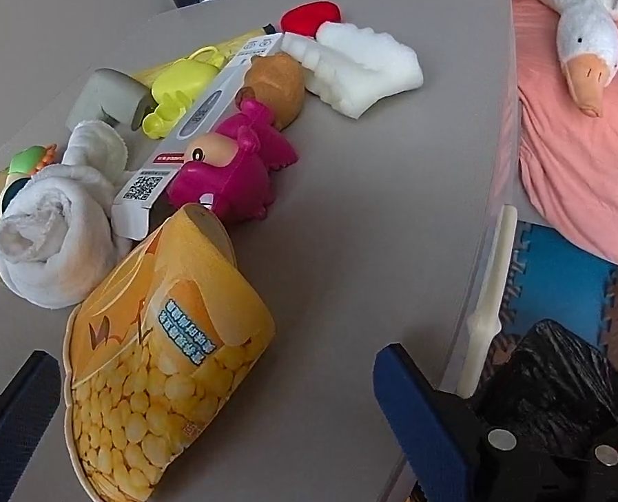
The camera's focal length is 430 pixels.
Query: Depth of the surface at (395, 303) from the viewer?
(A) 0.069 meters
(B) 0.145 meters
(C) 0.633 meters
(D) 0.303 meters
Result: B
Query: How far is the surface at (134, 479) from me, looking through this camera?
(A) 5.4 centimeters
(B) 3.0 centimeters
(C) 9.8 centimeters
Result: C
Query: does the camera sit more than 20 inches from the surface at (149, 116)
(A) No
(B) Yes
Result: A
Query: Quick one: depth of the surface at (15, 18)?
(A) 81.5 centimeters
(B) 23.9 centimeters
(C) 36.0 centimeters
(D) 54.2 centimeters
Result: C
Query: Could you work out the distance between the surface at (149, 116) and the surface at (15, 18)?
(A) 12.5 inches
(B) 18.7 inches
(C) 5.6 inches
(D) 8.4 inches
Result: A
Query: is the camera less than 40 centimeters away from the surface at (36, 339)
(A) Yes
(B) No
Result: A
